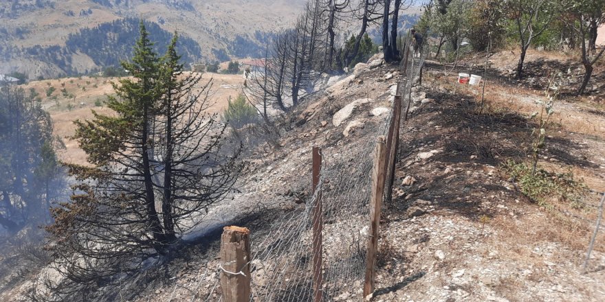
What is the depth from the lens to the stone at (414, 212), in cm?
517.2
